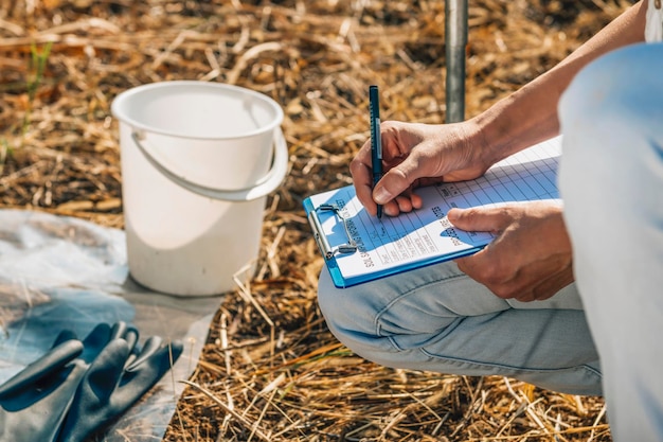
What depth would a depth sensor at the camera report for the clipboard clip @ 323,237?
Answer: about 150 cm
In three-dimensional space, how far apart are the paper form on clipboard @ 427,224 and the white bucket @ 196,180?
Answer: about 46 cm
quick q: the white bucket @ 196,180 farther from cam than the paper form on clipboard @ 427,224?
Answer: yes
